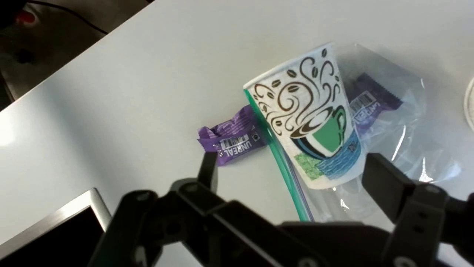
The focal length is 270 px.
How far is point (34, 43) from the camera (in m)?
1.336
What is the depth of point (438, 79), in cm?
27.2
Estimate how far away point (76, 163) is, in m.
0.349
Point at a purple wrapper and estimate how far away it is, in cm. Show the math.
Position in the image: (232, 138)
Opposite edges: (205, 150), (257, 124)
Span in the image = sqrt((257 - 205)^2 + (150 - 124)^2) = 58 px
Actual span ≈ 6.6 cm
Distance from the camera = focal length * actual span / span in the image = 270 * 6.6 / 58 = 30.7 cm
